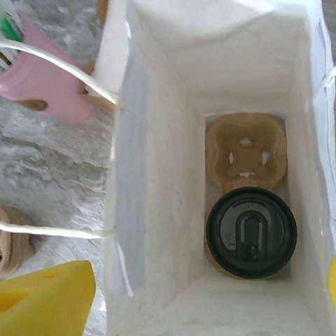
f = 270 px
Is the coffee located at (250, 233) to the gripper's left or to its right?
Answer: right
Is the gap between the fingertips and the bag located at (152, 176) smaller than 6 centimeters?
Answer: no
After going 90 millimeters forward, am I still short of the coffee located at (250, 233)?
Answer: yes
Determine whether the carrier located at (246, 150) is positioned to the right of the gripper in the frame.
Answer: yes
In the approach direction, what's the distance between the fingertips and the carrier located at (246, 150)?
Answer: 31 centimeters
